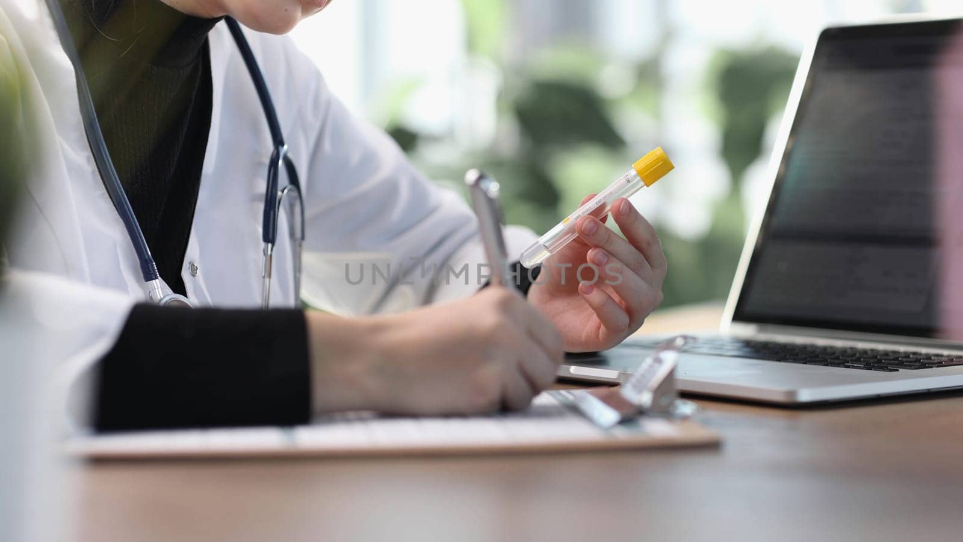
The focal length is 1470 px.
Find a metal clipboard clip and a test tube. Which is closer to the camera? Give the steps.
Metal clipboard clip: pixel (635, 391), depth ≈ 65.3 cm
Test tube: pixel (600, 205), depth ≈ 85.2 cm
Depths: 65.3 < 85.2
Answer: metal clipboard clip
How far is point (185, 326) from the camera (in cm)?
63.4
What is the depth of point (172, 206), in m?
0.997
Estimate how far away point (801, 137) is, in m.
1.102
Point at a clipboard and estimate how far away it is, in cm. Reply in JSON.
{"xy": [402, 436], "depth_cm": 60.7}
